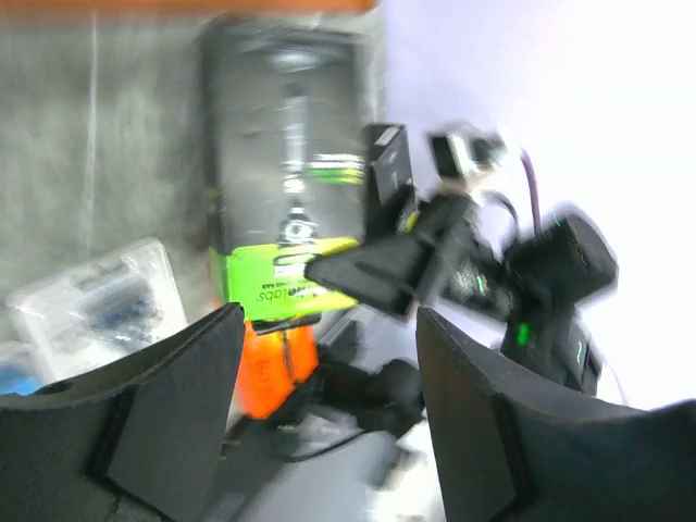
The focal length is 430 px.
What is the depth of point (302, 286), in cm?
29.4
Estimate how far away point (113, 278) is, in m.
0.300
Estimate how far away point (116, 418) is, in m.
0.068
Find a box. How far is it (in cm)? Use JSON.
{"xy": [284, 109], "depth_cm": 27.0}
